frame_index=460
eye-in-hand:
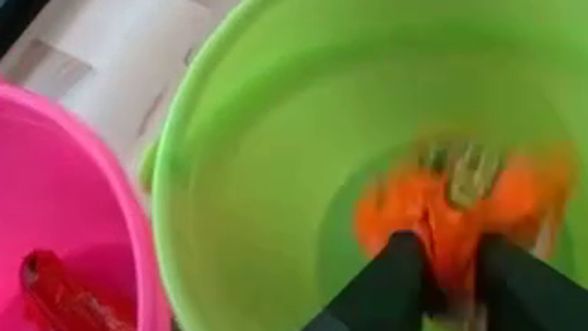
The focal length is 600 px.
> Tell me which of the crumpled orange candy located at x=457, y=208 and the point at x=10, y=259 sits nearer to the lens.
crumpled orange candy located at x=457, y=208
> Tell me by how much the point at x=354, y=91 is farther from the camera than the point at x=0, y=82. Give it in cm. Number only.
3.9
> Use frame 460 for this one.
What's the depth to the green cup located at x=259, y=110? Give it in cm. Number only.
18.9
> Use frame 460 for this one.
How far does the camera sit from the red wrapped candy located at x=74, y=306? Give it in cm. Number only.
24.9
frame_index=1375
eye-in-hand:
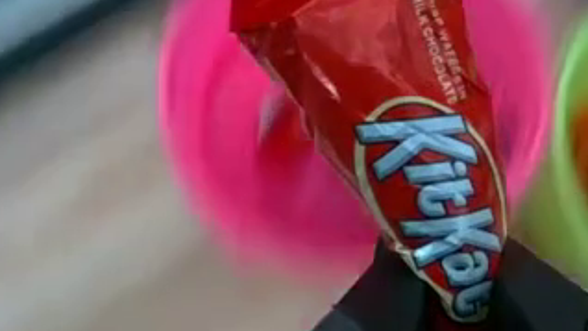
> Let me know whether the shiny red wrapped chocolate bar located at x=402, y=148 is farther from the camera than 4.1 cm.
Yes.
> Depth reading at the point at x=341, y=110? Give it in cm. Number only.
8.5
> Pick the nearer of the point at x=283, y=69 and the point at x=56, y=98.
point at x=283, y=69
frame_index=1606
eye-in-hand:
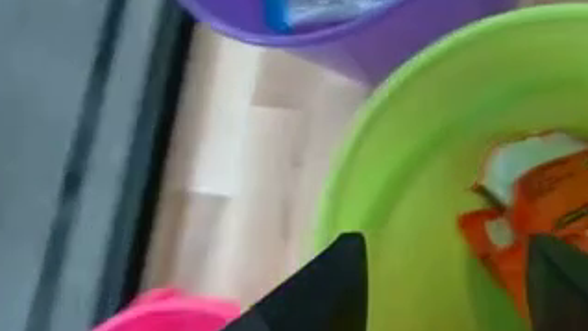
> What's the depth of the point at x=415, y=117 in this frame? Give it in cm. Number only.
20.2
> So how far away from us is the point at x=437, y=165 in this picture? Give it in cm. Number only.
22.9
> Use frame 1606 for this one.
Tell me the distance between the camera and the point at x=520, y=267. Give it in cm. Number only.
23.3
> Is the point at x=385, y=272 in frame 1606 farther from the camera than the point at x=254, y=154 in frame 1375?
No.
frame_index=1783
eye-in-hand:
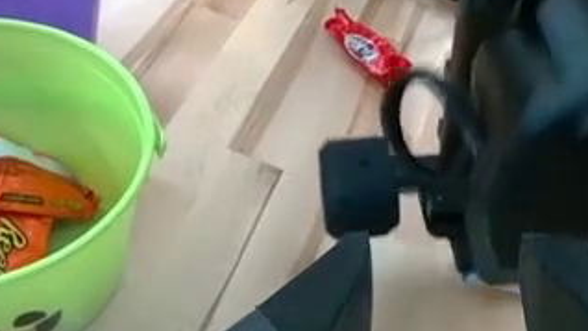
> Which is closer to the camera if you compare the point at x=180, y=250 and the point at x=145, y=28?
point at x=180, y=250
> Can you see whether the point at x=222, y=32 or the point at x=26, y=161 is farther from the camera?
point at x=222, y=32
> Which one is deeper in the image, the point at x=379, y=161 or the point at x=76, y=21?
point at x=76, y=21
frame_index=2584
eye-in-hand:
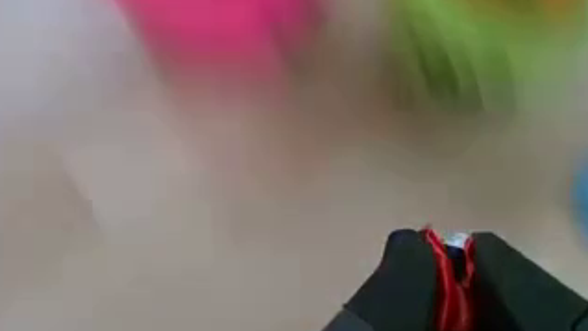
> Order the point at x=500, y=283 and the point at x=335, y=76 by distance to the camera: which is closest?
point at x=500, y=283
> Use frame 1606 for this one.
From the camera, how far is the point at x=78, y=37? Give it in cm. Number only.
182.6
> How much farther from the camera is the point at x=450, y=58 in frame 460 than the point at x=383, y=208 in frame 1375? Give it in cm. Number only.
12.3
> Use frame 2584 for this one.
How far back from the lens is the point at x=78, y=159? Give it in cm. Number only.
33.3
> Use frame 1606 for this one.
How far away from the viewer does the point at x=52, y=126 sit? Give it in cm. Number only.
179.8
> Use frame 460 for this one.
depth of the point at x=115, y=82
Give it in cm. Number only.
31.4
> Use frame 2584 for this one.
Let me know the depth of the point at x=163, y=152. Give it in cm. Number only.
33.4
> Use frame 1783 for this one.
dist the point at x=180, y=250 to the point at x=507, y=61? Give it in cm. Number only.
24.9
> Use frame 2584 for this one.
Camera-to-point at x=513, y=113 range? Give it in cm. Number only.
34.2
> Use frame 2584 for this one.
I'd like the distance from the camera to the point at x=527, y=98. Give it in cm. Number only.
34.6
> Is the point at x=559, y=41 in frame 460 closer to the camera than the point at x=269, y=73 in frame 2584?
Yes.
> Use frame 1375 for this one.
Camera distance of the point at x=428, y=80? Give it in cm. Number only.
8.3
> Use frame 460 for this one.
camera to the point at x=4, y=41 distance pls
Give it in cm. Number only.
33.2
